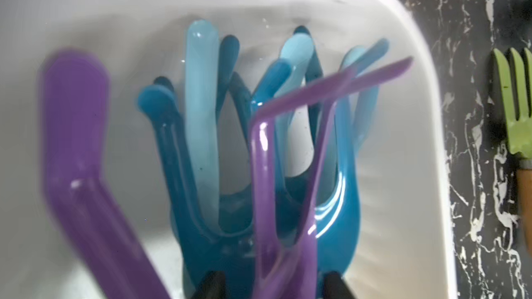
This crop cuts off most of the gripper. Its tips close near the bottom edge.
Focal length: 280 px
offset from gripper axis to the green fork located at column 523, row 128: right by 23 cm and down by 3 cm
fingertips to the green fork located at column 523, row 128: 28 cm
